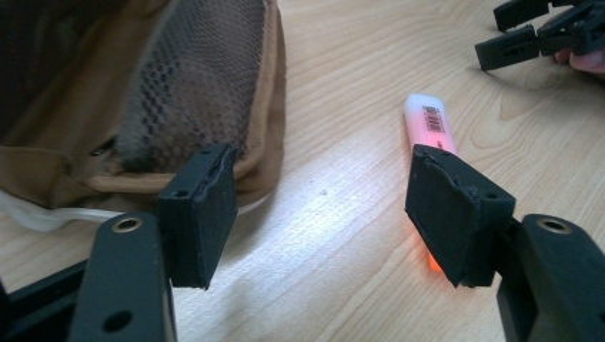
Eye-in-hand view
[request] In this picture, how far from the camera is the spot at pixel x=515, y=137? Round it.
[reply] The distance from the camera to the spot at pixel x=515, y=137 is 0.21 meters.
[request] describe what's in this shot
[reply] A wrist camera view of a light wood-grain table with an open brown mesh-lined pouch, a pinkish-orange stick with a barcode, black gripper fingers in front and part of another black gripper at the top right.
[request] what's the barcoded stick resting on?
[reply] It's lying on the light wood-grain table.
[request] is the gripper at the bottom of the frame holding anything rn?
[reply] No, nothing between its fingers
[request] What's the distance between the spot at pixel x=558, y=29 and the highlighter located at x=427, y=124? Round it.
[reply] From the spot at pixel x=558, y=29 to the highlighter located at x=427, y=124 it is 0.12 meters.
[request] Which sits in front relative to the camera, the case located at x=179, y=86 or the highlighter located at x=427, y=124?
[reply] In the depth comparison of the case located at x=179, y=86 and the highlighter located at x=427, y=124, the closer one is the case.
